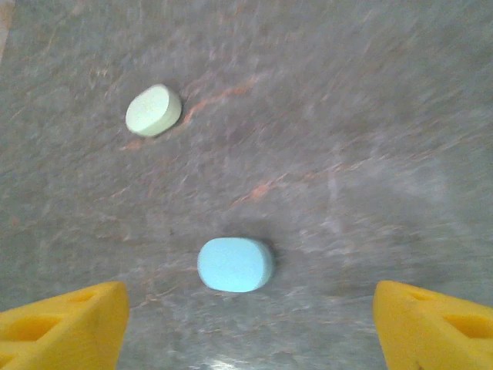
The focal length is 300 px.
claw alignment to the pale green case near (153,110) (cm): left: 9, then up: 1
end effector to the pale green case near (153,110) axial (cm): 23
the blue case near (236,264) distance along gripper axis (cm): 11
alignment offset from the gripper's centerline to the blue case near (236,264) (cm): left: 1, then down: 8
